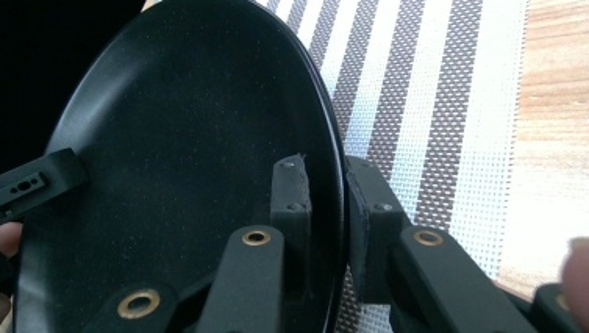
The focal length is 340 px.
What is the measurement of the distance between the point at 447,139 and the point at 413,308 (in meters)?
0.071

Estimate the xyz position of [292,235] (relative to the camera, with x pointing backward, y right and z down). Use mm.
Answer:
(-74, 0, 15)

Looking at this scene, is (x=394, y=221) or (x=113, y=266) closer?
(x=394, y=221)

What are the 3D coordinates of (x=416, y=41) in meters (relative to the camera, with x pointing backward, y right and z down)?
(-0.141, 0.051, -0.052)

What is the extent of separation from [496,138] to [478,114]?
0.011 m

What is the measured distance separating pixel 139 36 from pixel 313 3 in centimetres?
10.2

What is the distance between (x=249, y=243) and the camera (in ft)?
0.224

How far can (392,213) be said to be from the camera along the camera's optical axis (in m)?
0.073

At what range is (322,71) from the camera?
164 millimetres

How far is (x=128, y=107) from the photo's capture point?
0.204 m

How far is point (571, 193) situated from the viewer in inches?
3.72

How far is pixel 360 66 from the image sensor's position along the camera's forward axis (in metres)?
0.153

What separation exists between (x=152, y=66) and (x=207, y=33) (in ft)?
0.158

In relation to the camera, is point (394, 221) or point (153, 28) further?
point (153, 28)

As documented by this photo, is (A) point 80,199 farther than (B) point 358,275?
Yes

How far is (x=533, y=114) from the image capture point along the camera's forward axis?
10.7cm

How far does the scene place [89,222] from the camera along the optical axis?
202 millimetres
